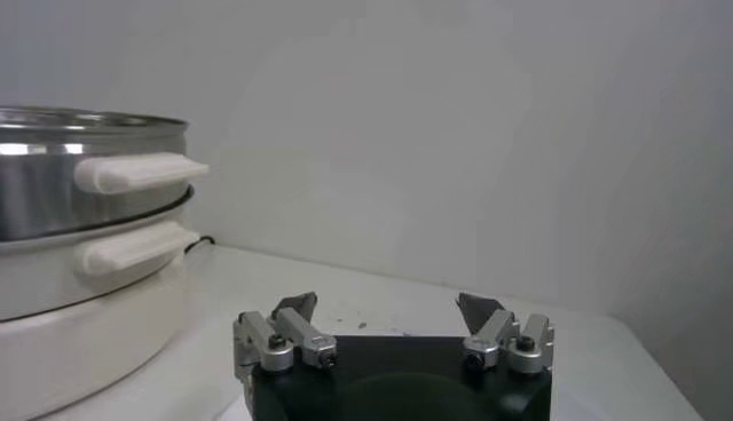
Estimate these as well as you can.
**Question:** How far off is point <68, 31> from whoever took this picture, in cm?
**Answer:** 65.3 cm

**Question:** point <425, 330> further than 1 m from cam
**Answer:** no

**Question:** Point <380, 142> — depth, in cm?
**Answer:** 54.9 cm

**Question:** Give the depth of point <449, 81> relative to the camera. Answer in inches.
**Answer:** 19.9 in

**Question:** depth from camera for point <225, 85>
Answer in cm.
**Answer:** 59.9 cm

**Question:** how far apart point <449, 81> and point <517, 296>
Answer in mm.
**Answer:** 325 mm

